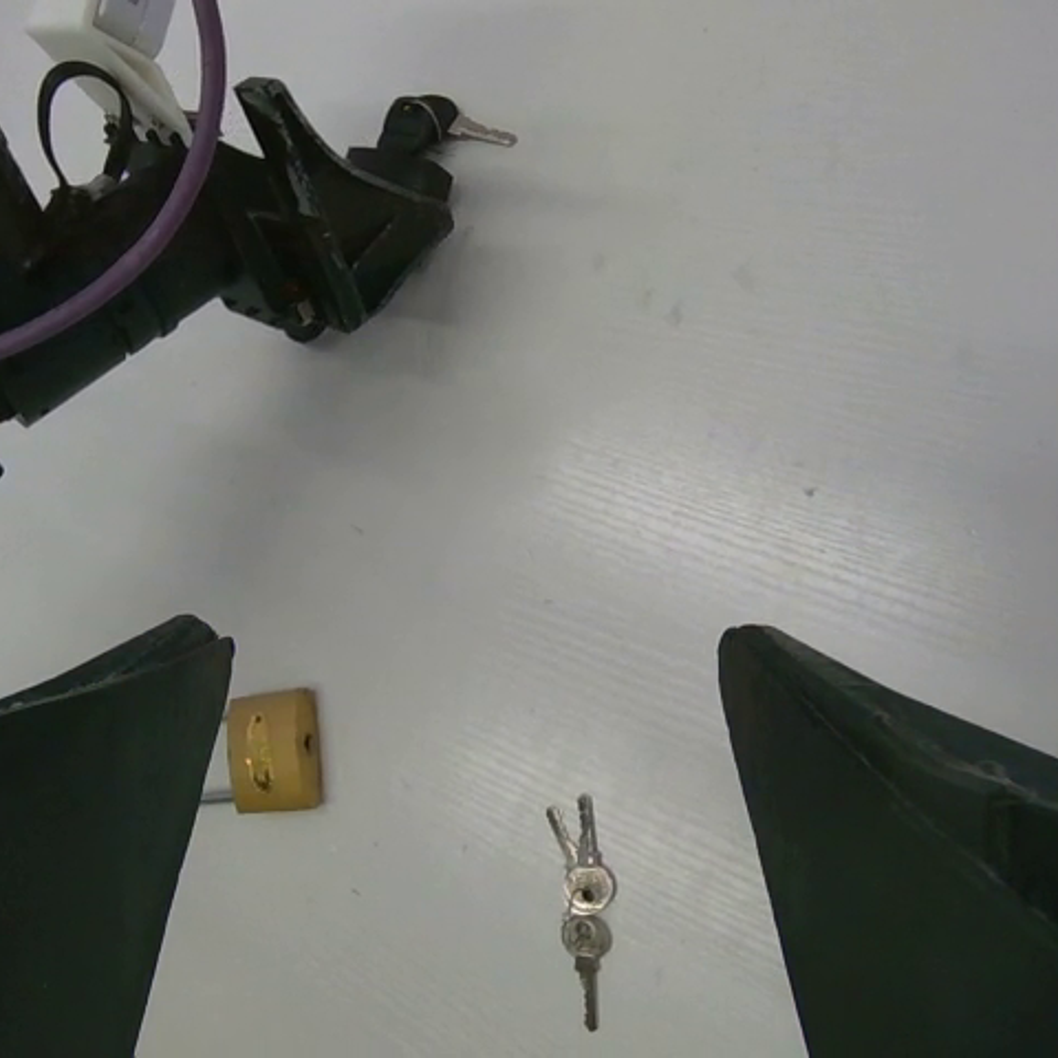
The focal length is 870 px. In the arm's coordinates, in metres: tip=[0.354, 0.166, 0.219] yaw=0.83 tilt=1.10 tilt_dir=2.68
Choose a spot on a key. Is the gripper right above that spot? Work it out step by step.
Key: at (587, 937)
Spot straight below the gripper: (737, 649)
Gap right in the image ≈ -0.063 m
Gap up in the image ≈ -0.115 m
Image right, in the arm's axes = (cos(yaw), sin(yaw)) = (cos(0.83), sin(0.83)) = (0.675, 0.738)
Image up, in the arm's axes = (-sin(yaw), cos(yaw)) = (-0.738, 0.675)
Move = gap right × image right + gap up × image up = -0.063 × (0.675, 0.738) + (-0.115) × (-0.738, 0.675) = (0.042, -0.124) m
Goal = tip + move = (0.354, 0.166) + (0.042, -0.124) = (0.396, 0.042) m
Distance to move = √(0.042² + (-0.124)²) = 0.131 m
Lined up (within 0.02 m)? 0.131 ≥ 0.02, so no
